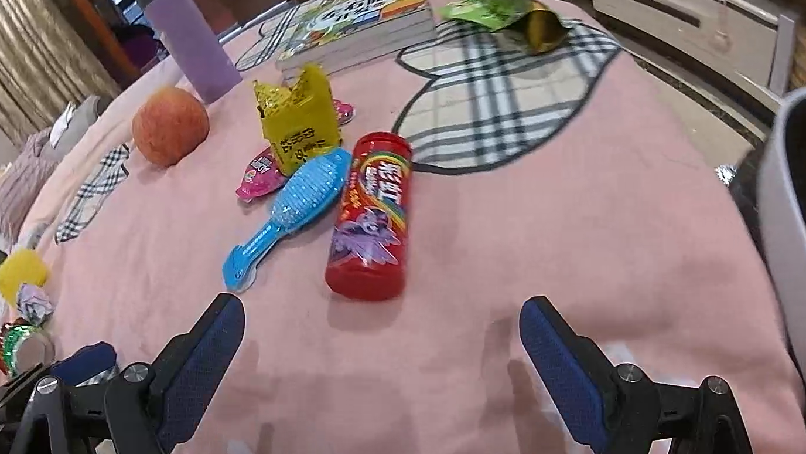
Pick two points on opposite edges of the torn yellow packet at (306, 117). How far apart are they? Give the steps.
Actual span: about 5.0 cm
Opposite edges: (261, 132), (336, 108)
Span in the image = sqrt((336 - 261)^2 + (132 - 108)^2) = 79 px
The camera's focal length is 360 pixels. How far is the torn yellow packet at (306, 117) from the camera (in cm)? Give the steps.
Depth = focal length * actual span / span in the image = 360 * 5.0 / 79 = 22.8 cm
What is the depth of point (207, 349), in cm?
8.6
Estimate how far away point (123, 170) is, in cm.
41.4
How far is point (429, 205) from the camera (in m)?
0.185
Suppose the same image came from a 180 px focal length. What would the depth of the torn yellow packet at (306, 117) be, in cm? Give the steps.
Depth = focal length * actual span / span in the image = 180 * 5.0 / 79 = 11.4 cm
